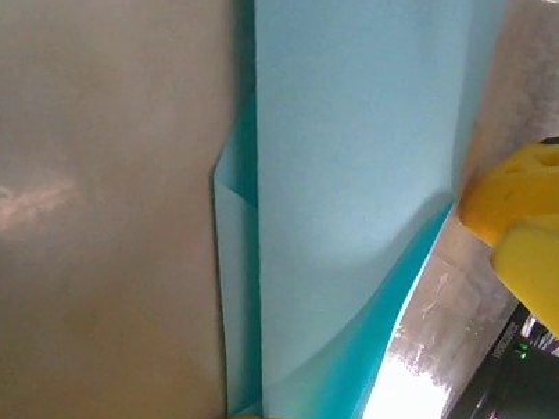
* **the point at (x=404, y=407) camera distance:** 21 cm.
* **the point at (x=160, y=244) camera distance:** 6 cm.
* **the point at (x=333, y=312) camera distance:** 11 cm.
* **the point at (x=433, y=311) camera distance:** 19 cm.
* **the point at (x=401, y=135) camera distance:** 11 cm.
* **the point at (x=473, y=387) camera distance:** 36 cm.
